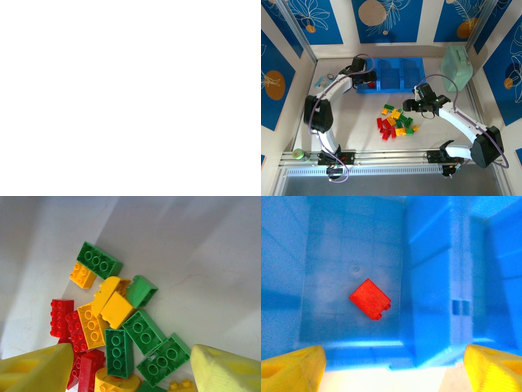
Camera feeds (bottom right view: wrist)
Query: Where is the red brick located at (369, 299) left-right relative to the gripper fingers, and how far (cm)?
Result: 2.7 centimeters left
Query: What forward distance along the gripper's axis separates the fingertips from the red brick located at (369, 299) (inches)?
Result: around 3.6 inches
